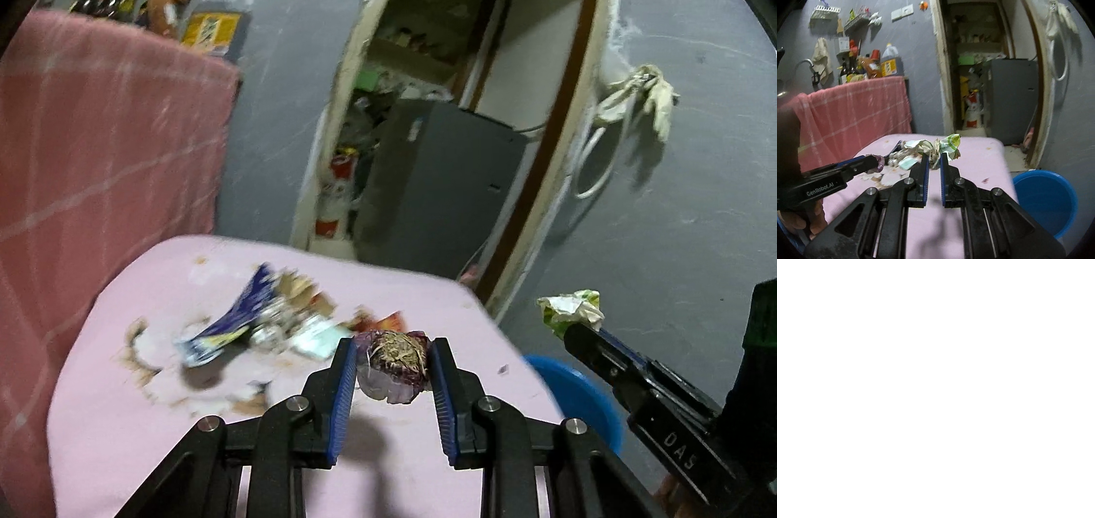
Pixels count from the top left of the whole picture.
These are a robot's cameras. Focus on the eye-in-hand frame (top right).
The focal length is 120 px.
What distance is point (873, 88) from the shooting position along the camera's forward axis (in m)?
0.452

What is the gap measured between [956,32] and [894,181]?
2.125 meters

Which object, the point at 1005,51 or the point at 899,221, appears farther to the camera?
the point at 1005,51

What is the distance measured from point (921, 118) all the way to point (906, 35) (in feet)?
1.908

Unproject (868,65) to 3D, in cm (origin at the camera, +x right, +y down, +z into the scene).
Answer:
(-39.9, -37.6, 60.5)

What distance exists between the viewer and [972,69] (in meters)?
1.474

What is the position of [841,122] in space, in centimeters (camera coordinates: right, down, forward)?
(-30.4, -1.3, 31.7)

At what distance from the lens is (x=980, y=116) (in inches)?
63.07

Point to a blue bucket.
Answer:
(1045, 201)

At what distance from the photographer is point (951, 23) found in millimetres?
1186

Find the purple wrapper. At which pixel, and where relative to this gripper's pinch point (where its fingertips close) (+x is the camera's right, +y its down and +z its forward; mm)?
[881, 163], offset (-76, 16, 28)

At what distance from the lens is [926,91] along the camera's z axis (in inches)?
29.29

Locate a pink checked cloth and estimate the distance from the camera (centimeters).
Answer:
(856, 111), 37.9 centimeters

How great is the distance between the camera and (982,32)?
140.9cm

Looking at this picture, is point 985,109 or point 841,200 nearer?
point 841,200

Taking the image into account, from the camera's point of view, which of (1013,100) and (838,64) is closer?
(838,64)

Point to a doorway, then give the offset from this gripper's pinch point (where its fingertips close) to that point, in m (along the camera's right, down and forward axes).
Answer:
(986, 79), offset (0.564, -0.538, 1.038)

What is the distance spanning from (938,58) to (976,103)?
3.482 ft

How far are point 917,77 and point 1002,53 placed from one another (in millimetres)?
1605

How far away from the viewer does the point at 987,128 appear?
4.338ft

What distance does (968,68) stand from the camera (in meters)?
1.521
